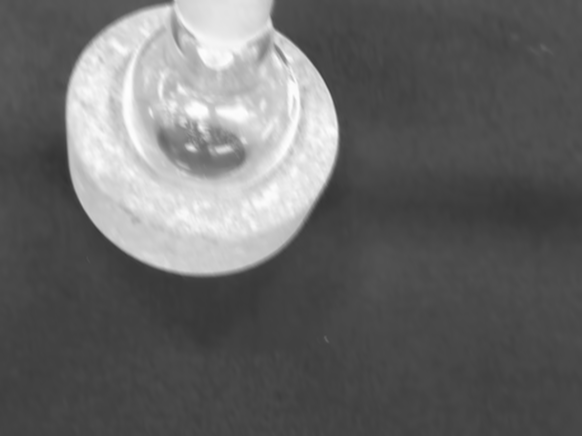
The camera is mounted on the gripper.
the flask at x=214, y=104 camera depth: 20.7 centimeters
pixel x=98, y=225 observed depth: 22.8 centimeters
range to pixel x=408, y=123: 27.8 centimeters
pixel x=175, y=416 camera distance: 21.6 centimeters
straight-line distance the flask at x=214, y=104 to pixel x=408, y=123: 9.4 centimeters
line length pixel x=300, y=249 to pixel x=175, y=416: 6.5 centimeters
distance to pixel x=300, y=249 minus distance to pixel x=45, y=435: 4.1 centimeters
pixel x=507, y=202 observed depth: 27.4 centimeters
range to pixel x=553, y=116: 29.6 centimeters
